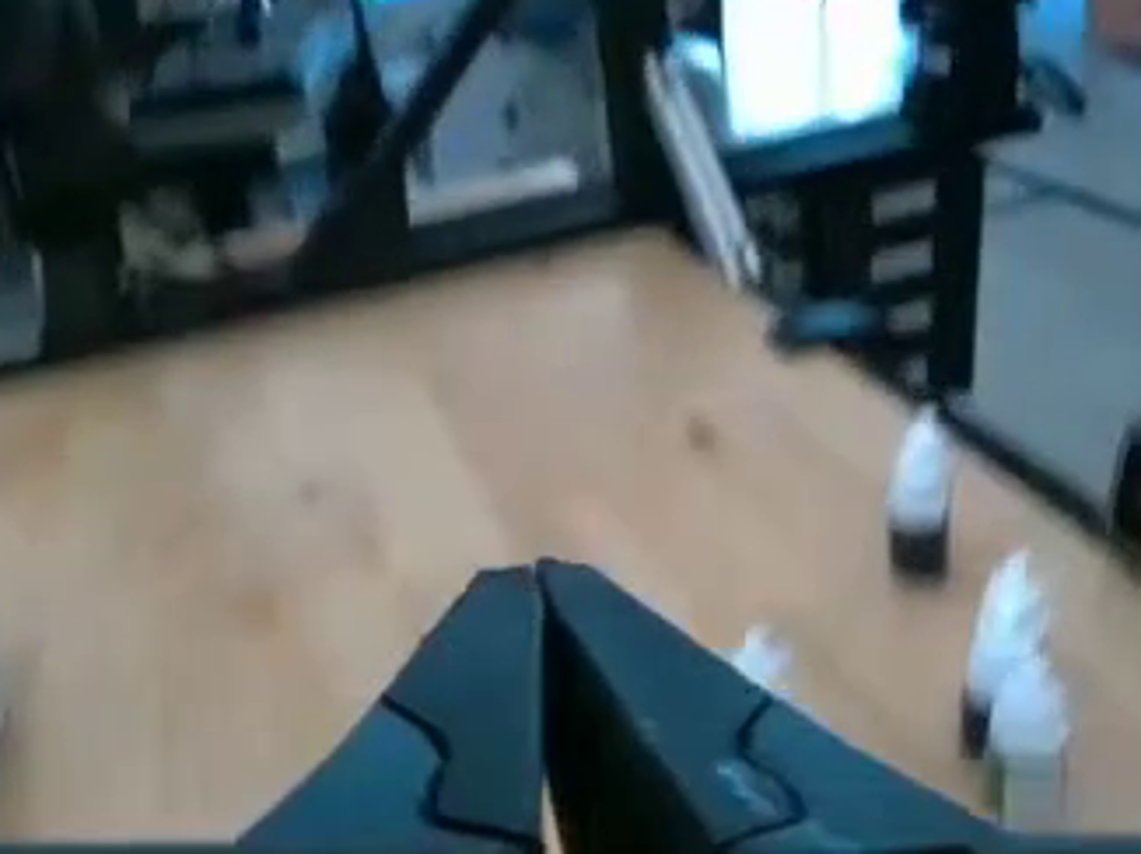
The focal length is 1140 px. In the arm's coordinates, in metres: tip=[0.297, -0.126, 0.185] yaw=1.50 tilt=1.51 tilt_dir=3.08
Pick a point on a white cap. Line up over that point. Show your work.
White cap: at (1027, 701)
Spot straight below the gripper: below the image
Gap right in the image ≈ 0.127 m
Gap up in the image ≈ 0.145 m
Image right, in the arm's axes = (cos(yaw), sin(yaw)) = (cos(1.50), sin(1.50)) = (0.071, 0.997)
Image up, in the arm's axes = (-sin(yaw), cos(yaw)) = (-0.997, 0.071)
Move = gap right * image right + gap up * image up = 0.127 * (0.071, 0.997) + 0.145 * (-0.997, 0.071) = (-0.136, 0.137) m
Target = tip + move = (0.297, -0.126) + (-0.136, 0.137) = (0.161, 0.011) m
Length of the move = sqrt((-0.136)^2 + 0.137^2) = 0.193 m
Lined up before the move (within 0.02 m)? 0.193 >= 0.02, so no
